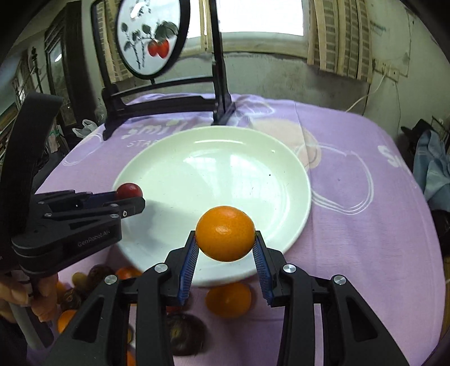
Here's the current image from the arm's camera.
**Question:** how wide would u say the round orange is
[millimetres]
**Answer:** 37 millimeters

**Question:** Find the real distance, not the image one, between the purple cloth at (351, 239) and the black stand at (168, 104). [millimetres]
**Answer:** 450 millimeters

